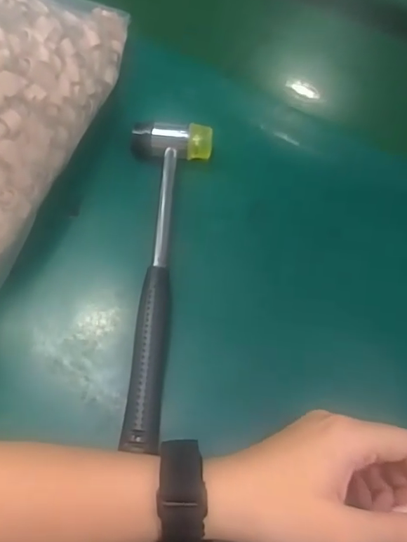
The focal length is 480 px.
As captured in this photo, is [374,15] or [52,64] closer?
[52,64]

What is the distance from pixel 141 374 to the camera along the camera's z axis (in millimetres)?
317

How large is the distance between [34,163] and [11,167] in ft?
0.062

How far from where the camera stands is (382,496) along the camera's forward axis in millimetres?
286

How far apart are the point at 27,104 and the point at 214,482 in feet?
0.881

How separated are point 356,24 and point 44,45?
2.543ft

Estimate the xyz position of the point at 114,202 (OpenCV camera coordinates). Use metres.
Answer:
(-0.077, -0.058, 0.400)

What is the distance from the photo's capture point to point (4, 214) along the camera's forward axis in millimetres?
333

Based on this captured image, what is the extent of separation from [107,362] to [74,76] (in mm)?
225

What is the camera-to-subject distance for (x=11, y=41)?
316mm

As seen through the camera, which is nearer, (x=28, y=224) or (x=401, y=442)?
(x=401, y=442)

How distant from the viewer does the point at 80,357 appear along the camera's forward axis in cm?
33.9

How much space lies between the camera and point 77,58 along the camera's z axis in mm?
379

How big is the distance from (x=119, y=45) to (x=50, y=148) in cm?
17.0

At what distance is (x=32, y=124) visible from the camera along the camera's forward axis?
0.328 meters

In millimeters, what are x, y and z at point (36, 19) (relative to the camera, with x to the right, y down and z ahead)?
(-130, -195, 359)

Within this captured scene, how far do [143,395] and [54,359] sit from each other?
0.076 metres

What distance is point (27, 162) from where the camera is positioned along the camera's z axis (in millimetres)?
331

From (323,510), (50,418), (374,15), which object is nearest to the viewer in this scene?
(323,510)

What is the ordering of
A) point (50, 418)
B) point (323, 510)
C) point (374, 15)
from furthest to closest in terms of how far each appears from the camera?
point (374, 15) > point (50, 418) > point (323, 510)

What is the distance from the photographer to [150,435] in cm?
30.7

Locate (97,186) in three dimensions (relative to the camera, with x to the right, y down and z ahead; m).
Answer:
(-0.092, -0.073, 0.405)
